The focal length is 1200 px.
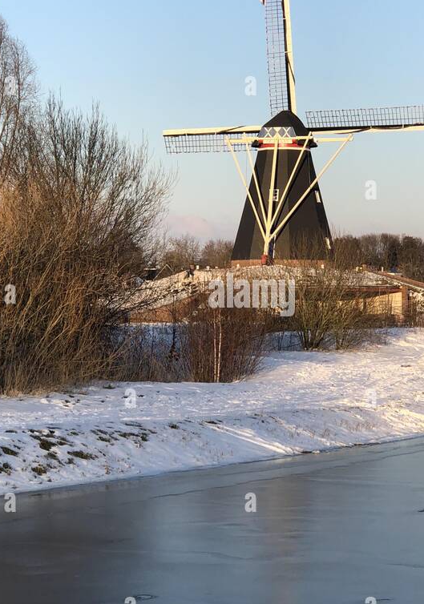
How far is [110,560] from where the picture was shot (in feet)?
35.1

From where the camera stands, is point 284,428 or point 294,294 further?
point 294,294

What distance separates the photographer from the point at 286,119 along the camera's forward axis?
64.0m

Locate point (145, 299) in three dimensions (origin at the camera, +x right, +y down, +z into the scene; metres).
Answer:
(-1.78, -0.07, 32.31)

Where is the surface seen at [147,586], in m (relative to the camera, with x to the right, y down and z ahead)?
(-0.51, 2.29, 9.61)

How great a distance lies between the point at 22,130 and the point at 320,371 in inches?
682

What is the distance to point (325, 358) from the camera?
4335cm

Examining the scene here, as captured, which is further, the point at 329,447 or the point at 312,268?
the point at 312,268

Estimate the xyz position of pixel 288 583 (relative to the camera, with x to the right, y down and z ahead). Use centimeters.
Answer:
(63, 230, 975)

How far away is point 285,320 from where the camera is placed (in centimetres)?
4643

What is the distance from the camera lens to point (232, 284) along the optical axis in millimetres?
40059

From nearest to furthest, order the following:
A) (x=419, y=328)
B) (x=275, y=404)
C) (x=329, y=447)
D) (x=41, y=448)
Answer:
1. (x=41, y=448)
2. (x=329, y=447)
3. (x=275, y=404)
4. (x=419, y=328)

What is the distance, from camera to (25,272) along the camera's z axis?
26724mm

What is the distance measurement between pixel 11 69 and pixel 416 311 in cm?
2852

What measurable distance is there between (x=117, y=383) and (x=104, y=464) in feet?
38.0

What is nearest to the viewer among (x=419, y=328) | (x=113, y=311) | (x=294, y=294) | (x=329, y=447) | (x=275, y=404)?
(x=329, y=447)

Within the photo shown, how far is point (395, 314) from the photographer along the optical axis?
214 ft

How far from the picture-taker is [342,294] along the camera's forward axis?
46.7 meters

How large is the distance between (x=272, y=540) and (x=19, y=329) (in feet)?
51.7

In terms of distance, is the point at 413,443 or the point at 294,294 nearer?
the point at 413,443

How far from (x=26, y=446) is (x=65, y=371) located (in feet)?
33.2

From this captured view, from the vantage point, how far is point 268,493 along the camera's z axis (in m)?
15.0

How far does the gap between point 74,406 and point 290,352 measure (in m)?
21.2
